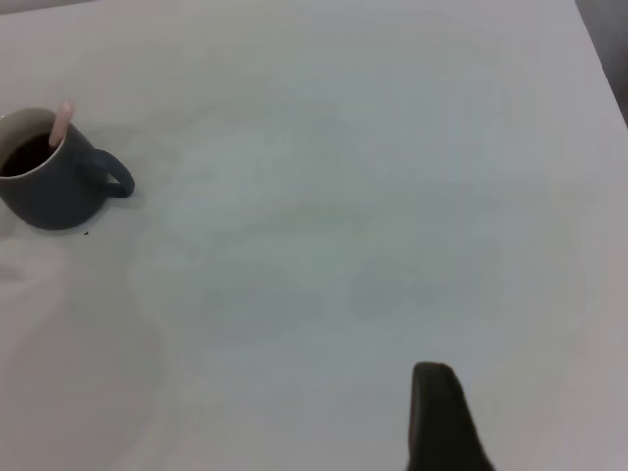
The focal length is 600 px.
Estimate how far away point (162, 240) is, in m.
0.557
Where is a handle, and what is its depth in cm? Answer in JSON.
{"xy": [101, 159], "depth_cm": 53.9}
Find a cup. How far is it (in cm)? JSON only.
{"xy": [57, 193], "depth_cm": 52.3}
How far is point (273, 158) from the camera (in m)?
0.594
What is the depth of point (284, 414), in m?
0.468
